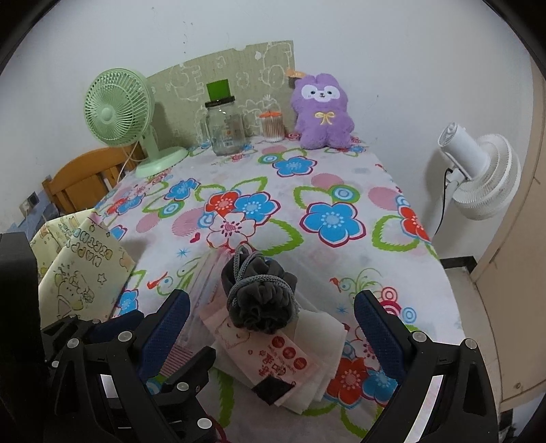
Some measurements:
measured depth of the spot at pixel column 269, row 109:
52.3 centimeters
the spot at pixel column 398, row 271 distance from viewpoint:
18.5 centimeters
the spot at pixel column 205, row 351 vs the spot at pixel column 178, row 341 farther:
The spot at pixel column 178, row 341
direct distance the spot at pixel column 398, row 271–the spot at pixel column 178, row 341:
22.4 centimeters
direct distance the spot at pixel column 109, row 120–the spot at pixel column 269, row 109:
42.9 centimeters
nearest to cam (the spot at pixel column 109, row 120|the spot at pixel column 95, row 265):
The spot at pixel column 95, row 265
Distance (the spot at pixel column 205, row 351, the spot at pixel column 271, row 369):
4.7 centimeters
the spot at pixel column 271, row 369 camera range:
11.7 centimeters
